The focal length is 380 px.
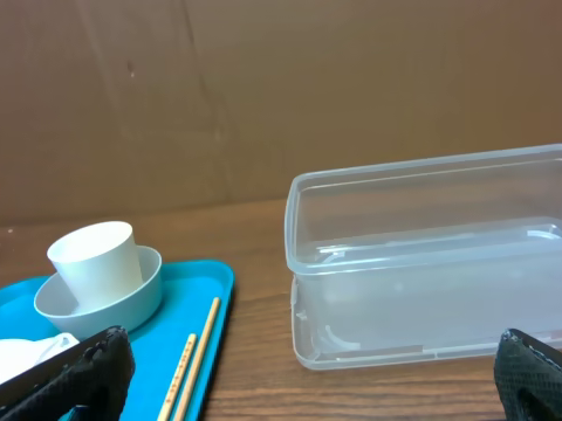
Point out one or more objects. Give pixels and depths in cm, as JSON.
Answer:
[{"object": "cup", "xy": [94, 260], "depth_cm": 35.6}]

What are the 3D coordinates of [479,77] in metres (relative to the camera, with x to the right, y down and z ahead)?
(0.290, -0.194, 0.529)

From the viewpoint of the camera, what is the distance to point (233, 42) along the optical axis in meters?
0.542

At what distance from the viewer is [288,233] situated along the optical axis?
0.315 meters

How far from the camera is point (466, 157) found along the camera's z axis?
15.86 inches

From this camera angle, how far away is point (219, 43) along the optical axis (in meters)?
0.544

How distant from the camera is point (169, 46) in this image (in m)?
0.551

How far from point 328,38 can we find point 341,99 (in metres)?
0.088

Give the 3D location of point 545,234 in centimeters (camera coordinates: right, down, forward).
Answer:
(31.0, 2.8, 41.9)

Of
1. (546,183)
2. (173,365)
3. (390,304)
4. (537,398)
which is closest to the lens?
(537,398)

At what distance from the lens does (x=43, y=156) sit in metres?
0.651

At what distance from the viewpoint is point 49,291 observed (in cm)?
39.8

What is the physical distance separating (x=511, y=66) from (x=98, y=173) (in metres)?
0.663

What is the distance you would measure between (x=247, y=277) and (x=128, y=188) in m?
0.325

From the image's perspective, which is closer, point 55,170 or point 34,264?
point 34,264

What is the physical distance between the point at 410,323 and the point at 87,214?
0.601m

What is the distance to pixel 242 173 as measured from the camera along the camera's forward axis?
0.632 m

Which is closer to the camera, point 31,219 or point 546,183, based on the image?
point 546,183
